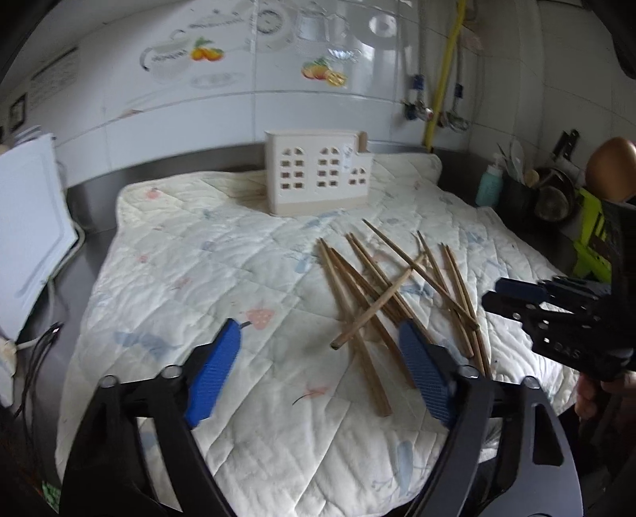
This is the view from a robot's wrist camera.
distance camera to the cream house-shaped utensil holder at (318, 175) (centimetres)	39.4
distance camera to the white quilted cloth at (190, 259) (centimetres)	29.9
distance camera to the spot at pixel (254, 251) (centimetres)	32.1
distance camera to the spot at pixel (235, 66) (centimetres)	34.4
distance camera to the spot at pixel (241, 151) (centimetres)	43.2
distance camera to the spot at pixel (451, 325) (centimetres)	22.6
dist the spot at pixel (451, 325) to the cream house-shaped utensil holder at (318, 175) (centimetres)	30.3
